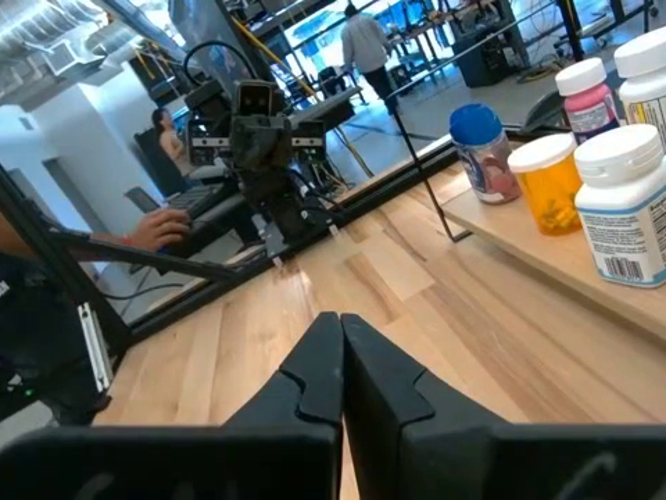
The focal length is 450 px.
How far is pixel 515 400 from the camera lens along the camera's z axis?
0.304m

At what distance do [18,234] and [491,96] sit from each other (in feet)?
13.118

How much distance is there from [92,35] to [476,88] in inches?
149.29

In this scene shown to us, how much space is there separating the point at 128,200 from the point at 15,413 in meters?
4.326

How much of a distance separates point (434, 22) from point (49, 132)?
3988 millimetres

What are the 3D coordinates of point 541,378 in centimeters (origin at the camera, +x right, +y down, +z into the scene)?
(13.9, 8.6, 31.0)

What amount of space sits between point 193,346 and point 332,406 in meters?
0.615

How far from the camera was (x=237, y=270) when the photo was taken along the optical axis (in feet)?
2.502

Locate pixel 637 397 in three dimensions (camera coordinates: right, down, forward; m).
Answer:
(0.173, 0.084, 0.267)

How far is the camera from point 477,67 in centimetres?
440.7

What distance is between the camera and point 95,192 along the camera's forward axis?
4549 mm

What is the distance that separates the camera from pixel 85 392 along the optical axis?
0.701 meters

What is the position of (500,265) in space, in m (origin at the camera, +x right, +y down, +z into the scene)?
(0.160, 0.015, 0.444)

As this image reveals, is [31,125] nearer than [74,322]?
No

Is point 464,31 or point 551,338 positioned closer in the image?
point 551,338

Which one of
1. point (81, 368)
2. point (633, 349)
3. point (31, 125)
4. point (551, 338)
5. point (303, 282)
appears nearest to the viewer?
point (633, 349)

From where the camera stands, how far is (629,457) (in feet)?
0.121

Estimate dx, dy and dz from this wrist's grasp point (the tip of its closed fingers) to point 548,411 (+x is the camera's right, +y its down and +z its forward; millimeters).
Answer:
(130, 81, 177)

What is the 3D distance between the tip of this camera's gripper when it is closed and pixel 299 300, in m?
0.492

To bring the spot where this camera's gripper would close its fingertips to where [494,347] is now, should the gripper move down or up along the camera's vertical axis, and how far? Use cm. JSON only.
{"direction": "down", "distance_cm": 5.6}

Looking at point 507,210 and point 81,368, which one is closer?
point 507,210

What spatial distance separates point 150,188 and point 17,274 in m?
4.329

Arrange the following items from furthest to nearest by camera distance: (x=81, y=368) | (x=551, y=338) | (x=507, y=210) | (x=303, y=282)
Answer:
(x=81, y=368) → (x=303, y=282) → (x=507, y=210) → (x=551, y=338)

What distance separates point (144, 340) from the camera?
0.758 metres

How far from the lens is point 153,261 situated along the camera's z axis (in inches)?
28.62

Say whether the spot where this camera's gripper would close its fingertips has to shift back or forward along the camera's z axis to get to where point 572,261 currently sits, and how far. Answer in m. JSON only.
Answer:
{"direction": "forward", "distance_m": 0.218}

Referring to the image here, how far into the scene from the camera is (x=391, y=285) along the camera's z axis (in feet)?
1.682
